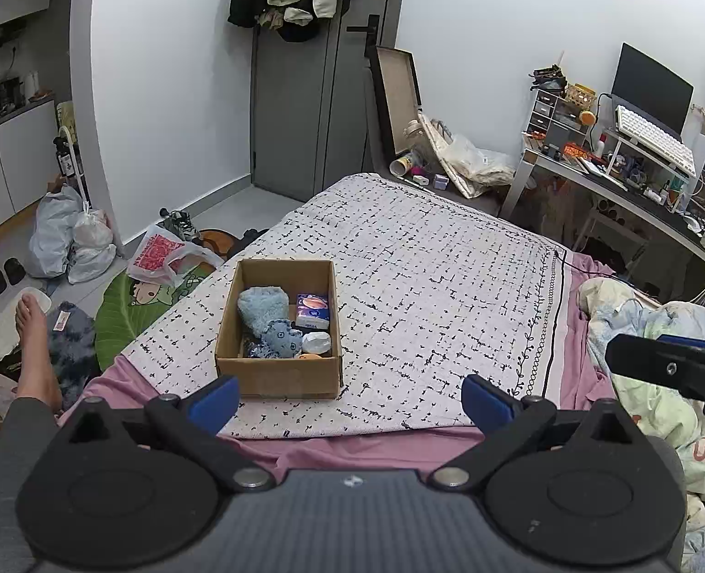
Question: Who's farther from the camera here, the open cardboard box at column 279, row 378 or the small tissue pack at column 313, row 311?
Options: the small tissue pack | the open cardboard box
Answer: the small tissue pack

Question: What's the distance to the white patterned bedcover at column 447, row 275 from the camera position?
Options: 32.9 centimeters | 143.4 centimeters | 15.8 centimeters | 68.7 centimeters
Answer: 68.7 centimeters

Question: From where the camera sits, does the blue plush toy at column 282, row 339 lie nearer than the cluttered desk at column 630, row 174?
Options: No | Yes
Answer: Yes

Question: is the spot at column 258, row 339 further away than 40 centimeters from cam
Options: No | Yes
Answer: Yes

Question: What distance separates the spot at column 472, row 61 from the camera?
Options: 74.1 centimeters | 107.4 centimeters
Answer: 107.4 centimeters

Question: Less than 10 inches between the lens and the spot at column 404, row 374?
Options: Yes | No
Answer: No

